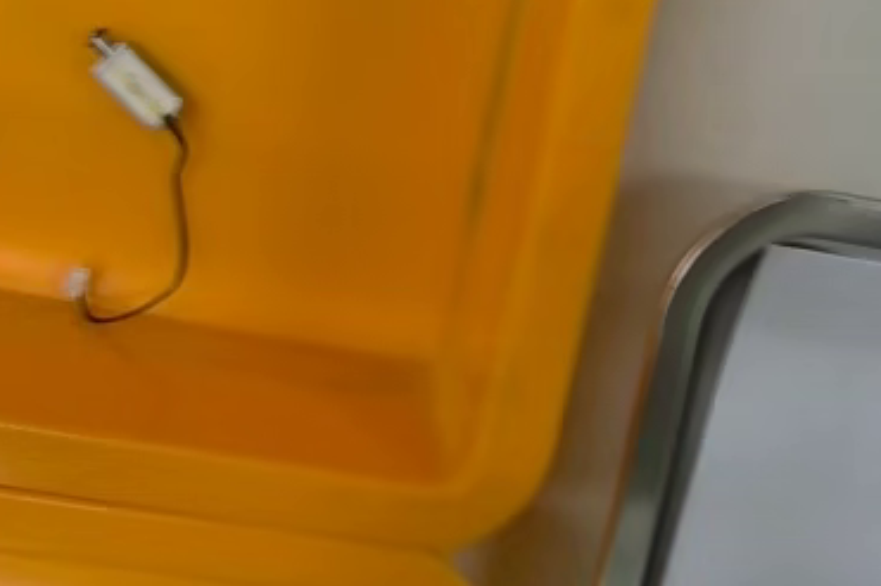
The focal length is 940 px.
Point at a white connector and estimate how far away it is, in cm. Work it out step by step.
Location: (134, 84)
Edge pixels: (91, 40), (171, 120)
Apparent size = sqrt((171 - 91)^2 + (120 - 40)^2) = 113 px
Actual size ≈ 2.9 cm
Distance from the camera = focal length * actual size / apparent size = 940 * 2.9 / 113 = 24.1 cm
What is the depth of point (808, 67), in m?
0.256
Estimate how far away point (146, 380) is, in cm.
22.2
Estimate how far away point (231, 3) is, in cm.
23.7
